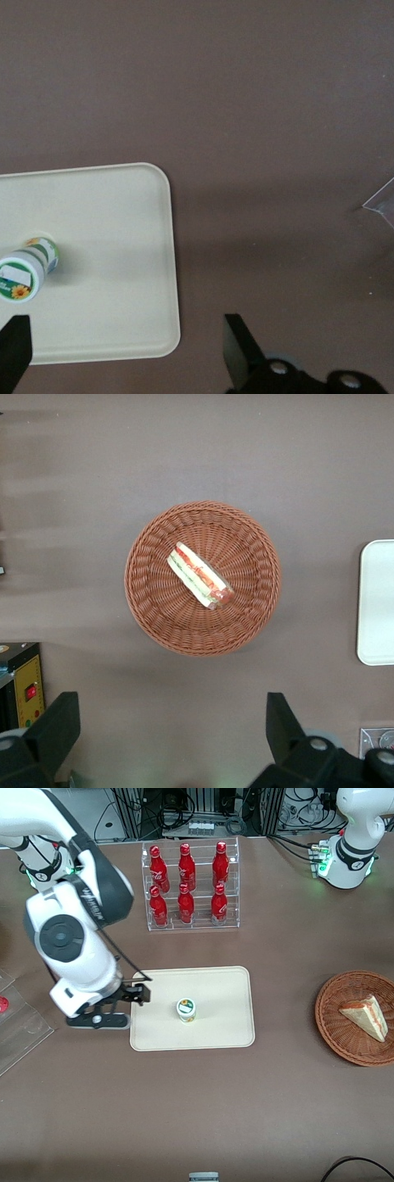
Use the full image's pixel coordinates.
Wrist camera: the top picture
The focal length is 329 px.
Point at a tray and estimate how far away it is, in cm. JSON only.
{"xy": [112, 213], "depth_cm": 42.3}
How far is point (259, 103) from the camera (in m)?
0.396
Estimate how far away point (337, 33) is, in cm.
38.0
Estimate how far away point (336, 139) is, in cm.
40.3
